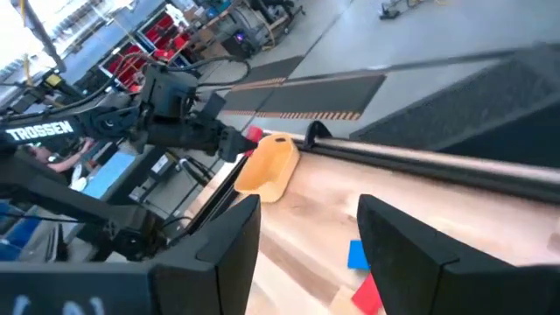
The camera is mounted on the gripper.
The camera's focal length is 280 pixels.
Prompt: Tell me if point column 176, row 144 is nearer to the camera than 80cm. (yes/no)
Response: Yes

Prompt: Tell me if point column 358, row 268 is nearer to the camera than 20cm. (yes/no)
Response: No

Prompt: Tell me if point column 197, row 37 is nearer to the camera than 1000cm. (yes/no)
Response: Yes

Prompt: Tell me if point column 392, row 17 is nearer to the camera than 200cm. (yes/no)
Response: No

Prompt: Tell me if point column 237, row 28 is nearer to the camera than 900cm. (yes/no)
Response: Yes

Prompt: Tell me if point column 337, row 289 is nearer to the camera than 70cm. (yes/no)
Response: Yes

